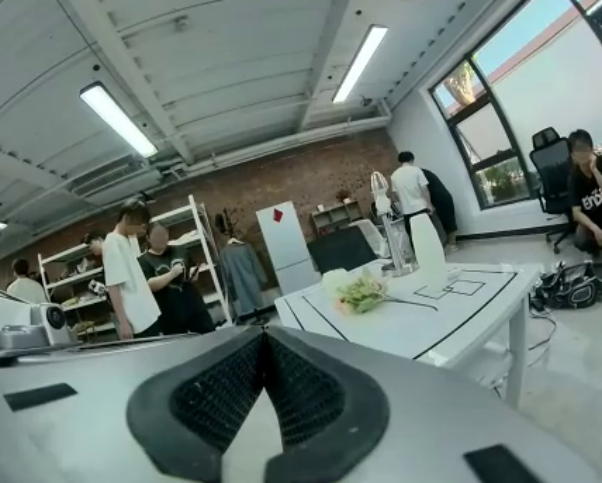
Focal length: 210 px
1. How far away from the viewer does the spot at pixel (339, 158) sit?
A. 364 centimeters
B. 236 centimeters
C. 100 centimeters
D. 154 centimeters
A.
2. How far away from the viewer does the flowers at (362, 289) sit?
A. 34 centimeters
B. 57 centimeters
C. 21 centimeters
B.
3. How far away from the viewer does the spot at pixel (252, 210) sit?
A. 330 centimeters
B. 535 centimeters
A.
4. How far away from the viewer does the spot at pixel (352, 213) sit?
A. 1156 centimeters
B. 356 centimeters
C. 642 centimeters
B.
5. How far away from the viewer does the vase at (428, 238) sit?
A. 35 centimeters
B. 23 centimeters
C. 54 centimeters
C.
6. How far away from the viewer does the spot at pixel (364, 114) sit?
A. 377 centimeters
B. 713 centimeters
A.
7. Report the depth value at the spot at pixel (210, 293).
A. 296 centimeters
B. 38 centimeters
C. 150 centimeters
D. 76 centimeters
A.
8. Estimate the true distance between the flowers at (362, 289) and the vase at (428, 238).
A. 14 centimeters
B. 9 centimeters
C. 6 centimeters
D. 22 centimeters
D.
